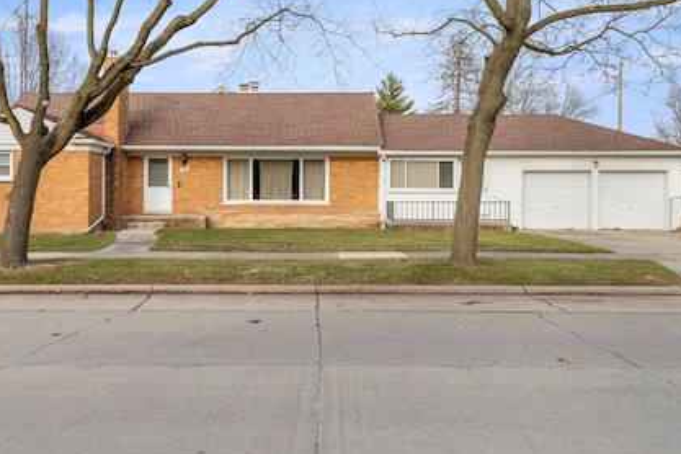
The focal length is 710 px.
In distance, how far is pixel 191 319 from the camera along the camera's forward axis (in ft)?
30.0

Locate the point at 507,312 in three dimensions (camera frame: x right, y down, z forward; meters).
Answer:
(2.26, 1.16, 9.87)

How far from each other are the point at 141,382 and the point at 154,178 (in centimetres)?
1920

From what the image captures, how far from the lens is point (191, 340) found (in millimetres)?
7791

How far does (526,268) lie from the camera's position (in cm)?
1322

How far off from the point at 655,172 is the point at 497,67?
14.9 meters

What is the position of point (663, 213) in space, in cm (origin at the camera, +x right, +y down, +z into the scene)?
(1123, -51, 2546)

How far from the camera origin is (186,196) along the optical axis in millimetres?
24212

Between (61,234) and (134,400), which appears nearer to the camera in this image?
(134,400)

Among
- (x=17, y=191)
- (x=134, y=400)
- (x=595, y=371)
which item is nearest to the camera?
(x=134, y=400)

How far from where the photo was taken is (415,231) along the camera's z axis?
22.8 m

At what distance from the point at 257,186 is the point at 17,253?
12.5 meters

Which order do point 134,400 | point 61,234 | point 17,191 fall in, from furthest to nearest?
1. point 61,234
2. point 17,191
3. point 134,400

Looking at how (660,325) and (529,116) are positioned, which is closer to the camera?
(660,325)

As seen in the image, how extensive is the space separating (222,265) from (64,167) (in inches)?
393

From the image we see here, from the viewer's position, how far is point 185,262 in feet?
45.4

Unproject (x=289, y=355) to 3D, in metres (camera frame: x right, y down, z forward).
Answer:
(-0.51, 1.27, 7.08)

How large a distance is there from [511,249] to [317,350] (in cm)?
1066

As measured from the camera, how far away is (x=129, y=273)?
12380 millimetres

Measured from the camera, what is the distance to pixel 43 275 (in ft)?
39.6

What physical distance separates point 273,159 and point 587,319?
16.5 m

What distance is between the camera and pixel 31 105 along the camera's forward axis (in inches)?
954

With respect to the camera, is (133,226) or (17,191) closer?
(17,191)
